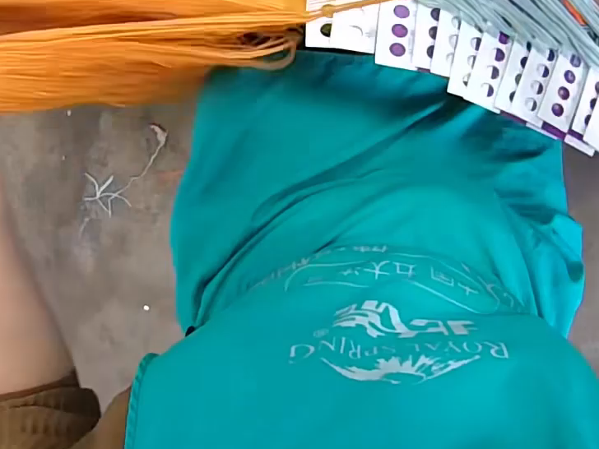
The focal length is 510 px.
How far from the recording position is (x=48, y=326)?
338 mm

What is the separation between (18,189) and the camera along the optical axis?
108.3cm

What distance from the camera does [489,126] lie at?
479mm

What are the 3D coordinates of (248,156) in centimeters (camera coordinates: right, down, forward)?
(-4.9, -6.5, 47.9)

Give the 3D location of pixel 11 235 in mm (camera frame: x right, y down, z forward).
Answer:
(-190, 12, 298)

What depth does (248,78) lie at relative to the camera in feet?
1.553

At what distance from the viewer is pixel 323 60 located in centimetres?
47.5

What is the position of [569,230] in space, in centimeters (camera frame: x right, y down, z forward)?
(27.1, 1.2, 46.0)

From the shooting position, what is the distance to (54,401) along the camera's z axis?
0.320m

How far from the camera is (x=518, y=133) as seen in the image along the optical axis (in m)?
0.472

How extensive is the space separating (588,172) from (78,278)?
1.201 meters

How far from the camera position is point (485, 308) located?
0.285m

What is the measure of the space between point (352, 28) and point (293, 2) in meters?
0.044

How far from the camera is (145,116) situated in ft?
3.307
